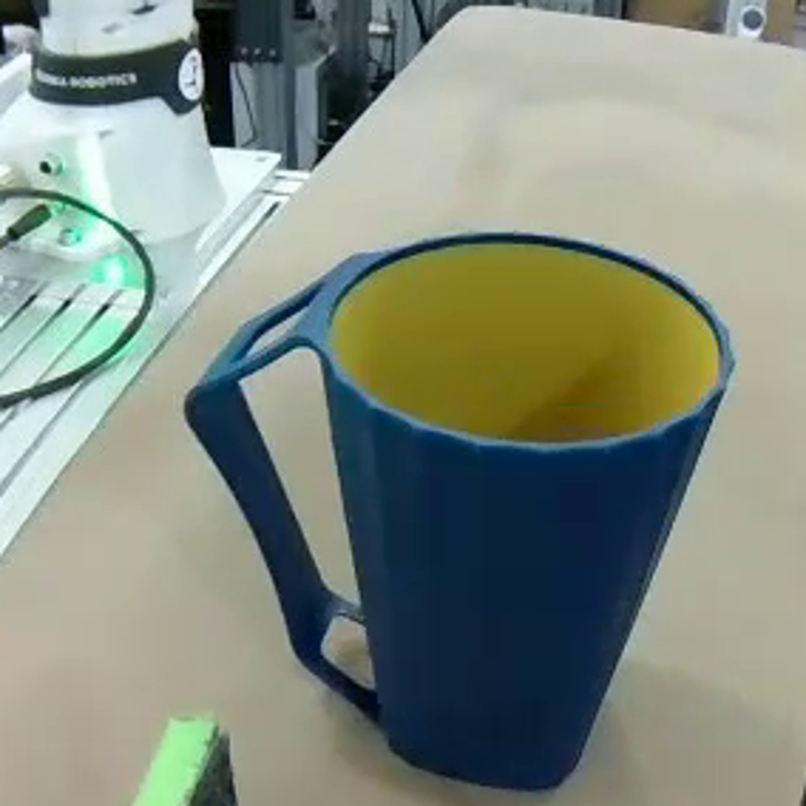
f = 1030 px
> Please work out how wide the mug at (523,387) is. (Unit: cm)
10.0 cm.
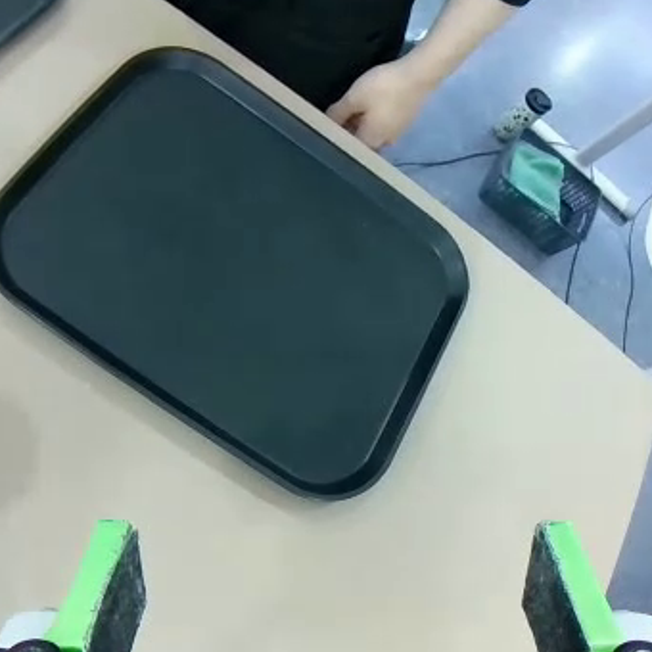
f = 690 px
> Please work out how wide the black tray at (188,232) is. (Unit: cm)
34.7 cm.
